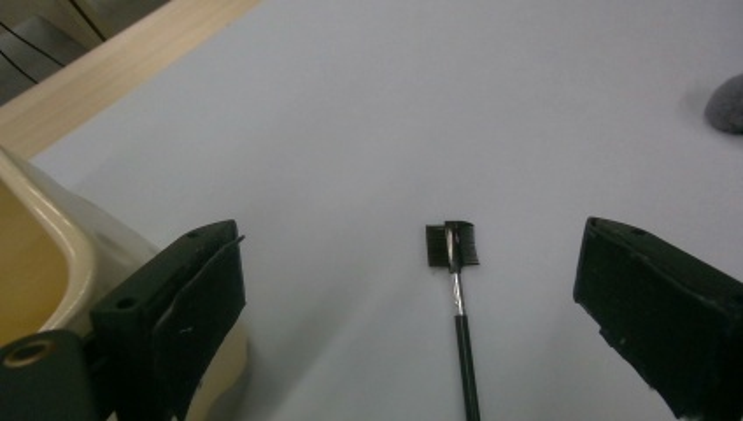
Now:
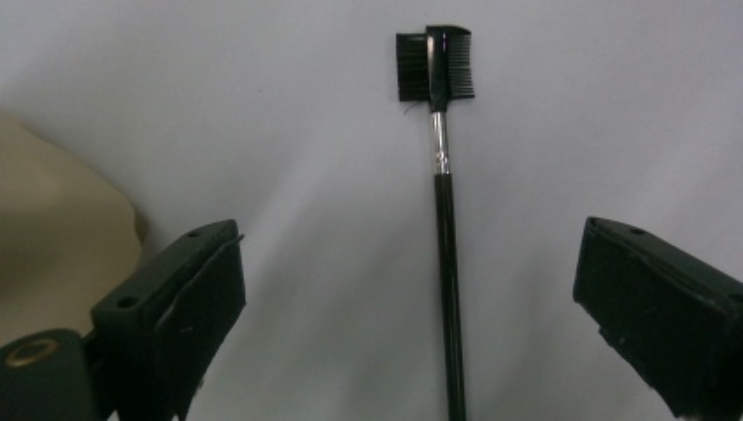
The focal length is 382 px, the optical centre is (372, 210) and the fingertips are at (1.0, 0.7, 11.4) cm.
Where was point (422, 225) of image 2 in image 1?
[446, 351]
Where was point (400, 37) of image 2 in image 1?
[428, 227]
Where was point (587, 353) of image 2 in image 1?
out of view
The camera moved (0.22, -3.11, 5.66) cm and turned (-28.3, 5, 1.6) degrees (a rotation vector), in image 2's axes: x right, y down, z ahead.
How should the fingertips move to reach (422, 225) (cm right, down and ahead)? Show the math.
In image 1: (446, 351)
Lens distortion: small
With the camera's turn undone = (446, 351) rotated by (28.3, -5, -1.6) degrees = (409, 154)
Shift in y = 154 − 225 = -71 px
Pixels from centre = 154 − 210 = -56 px
Depth = (focal length × move down − pixels from centre × move ahead) ÷ shift = (382 × (-3.11) − (-56) × 5.66) ÷ (-71) = (-1188.02 − (-316.96)) ÷ (-71) = -871.06 ÷ (-71) = 12.3 cm
Right of the camera = (x − centre x) × depth ÷ focal length = (422 − 372) × 12.3 ÷ 382 = 1.6 cm
Down from the camera = (y − centre y) × depth ÷ focal length = (225 − 210) × 12.3 ÷ 382 = 0.5 cm
Offset = (right, down, depth) − fingertips = (1.6, 0.5, 12.3) − (1.0, 0.7, 11.4) = (0.6, -0.2, 0.9) cm
Is that point where the fingertips would close? maybe
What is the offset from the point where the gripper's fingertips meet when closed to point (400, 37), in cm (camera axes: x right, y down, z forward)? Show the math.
In image 1: (428, 227)
Lens distortion: small, but the parallax is too slight for a reliable depth
Depth ≈ 12.8 cm
Right of the camera = (x − centre x) × depth ÷ focal length = (400 − 372) × 12.8 ÷ 382 = 0.9 cm
Down from the camera = (y − centre y) × depth ÷ focal length = (37 − 210) × 12.8 ÷ 382 = -5.8 cm
Offset = (right, down, depth) − fingertips = (0.9, -5.8, 12.8) − (1.0, 0.7, 11.4) = (-0.1, -6.5, 1.4) cm
Is that point where the fingertips would close? no
